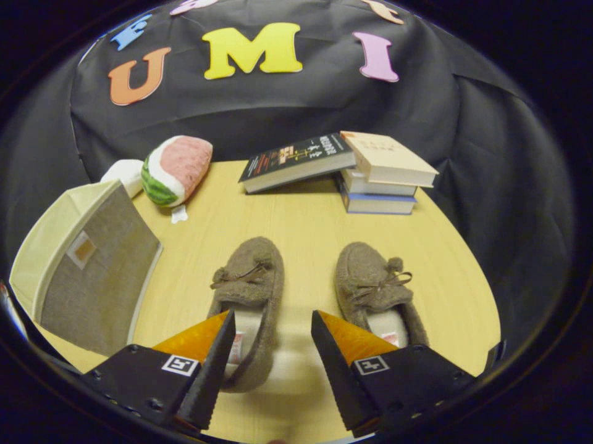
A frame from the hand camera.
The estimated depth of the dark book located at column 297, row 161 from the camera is 0.412 m.
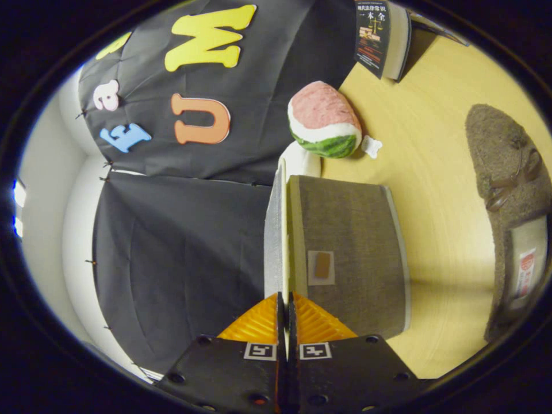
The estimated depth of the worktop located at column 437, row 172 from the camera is 0.172 m.
